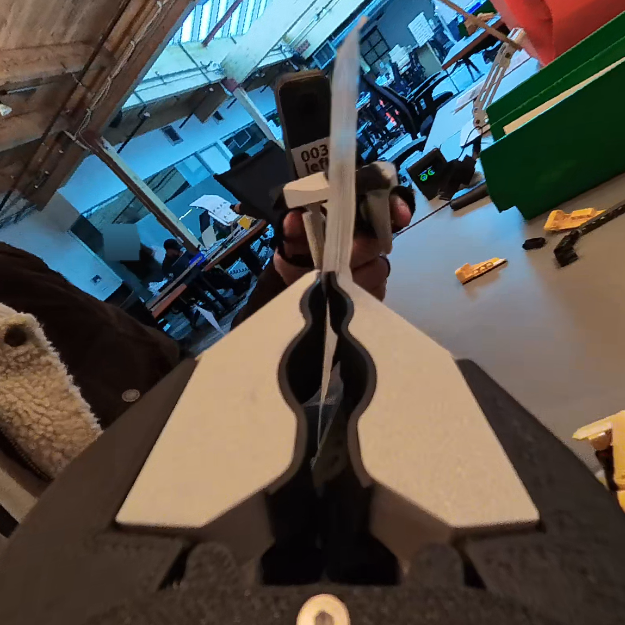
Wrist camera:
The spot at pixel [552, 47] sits 85.6 cm from the camera.
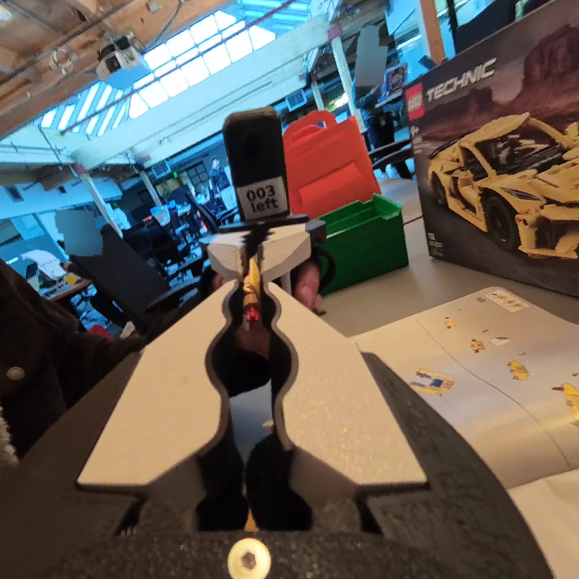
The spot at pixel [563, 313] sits 37.7 cm from the camera.
